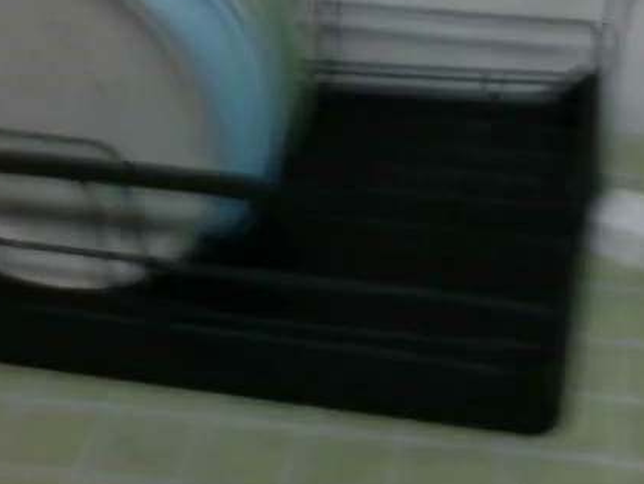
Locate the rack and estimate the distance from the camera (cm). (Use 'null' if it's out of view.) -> (x=445, y=294), 48.6 cm
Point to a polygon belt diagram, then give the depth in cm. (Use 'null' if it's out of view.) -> null
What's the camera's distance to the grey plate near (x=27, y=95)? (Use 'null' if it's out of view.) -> Approximately 49.6 cm.
